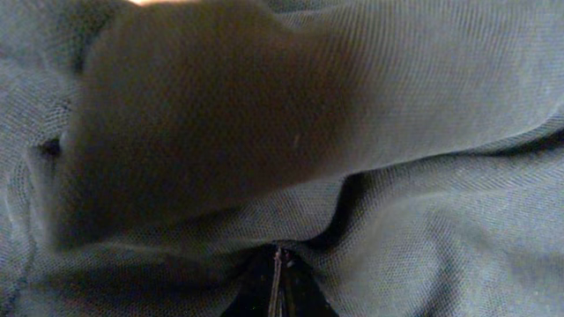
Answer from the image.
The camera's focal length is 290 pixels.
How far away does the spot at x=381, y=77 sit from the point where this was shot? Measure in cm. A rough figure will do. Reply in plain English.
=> The z-distance from the camera to the spot at x=381, y=77 is 7 centimetres.
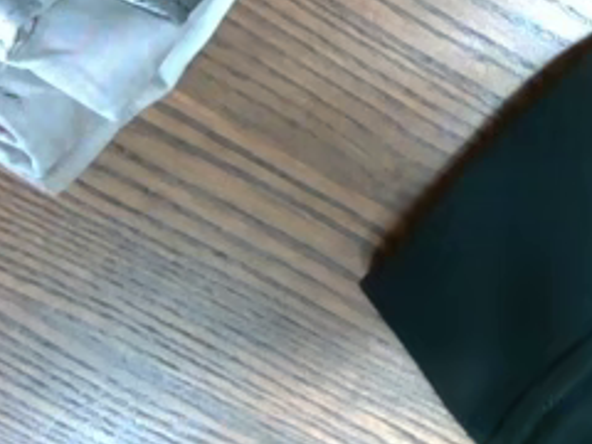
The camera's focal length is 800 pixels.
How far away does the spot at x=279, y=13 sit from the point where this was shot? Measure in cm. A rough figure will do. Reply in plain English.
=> The z-distance from the camera to the spot at x=279, y=13 is 20 centimetres.
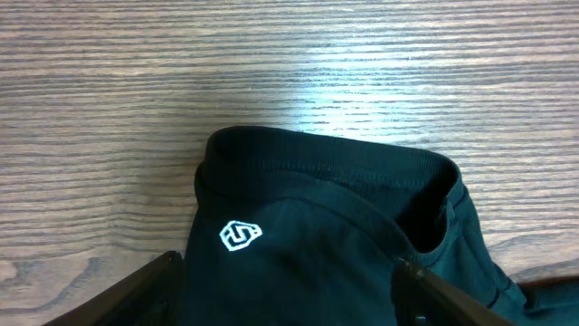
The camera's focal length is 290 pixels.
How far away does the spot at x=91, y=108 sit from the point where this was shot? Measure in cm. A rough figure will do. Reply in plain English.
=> The z-distance from the camera to the spot at x=91, y=108 is 14 centimetres.
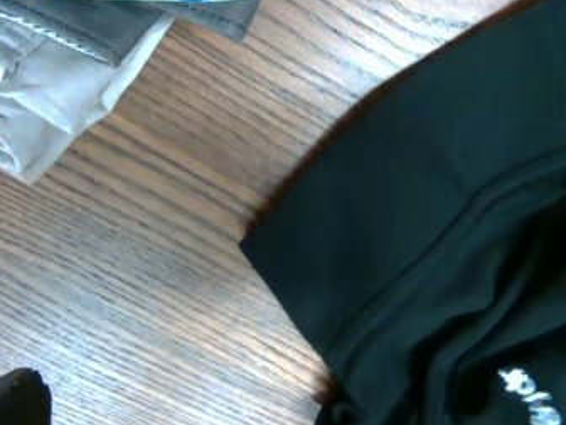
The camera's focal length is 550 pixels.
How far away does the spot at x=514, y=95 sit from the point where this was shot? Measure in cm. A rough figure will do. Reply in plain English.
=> The z-distance from the camera to the spot at x=514, y=95 is 20 centimetres.
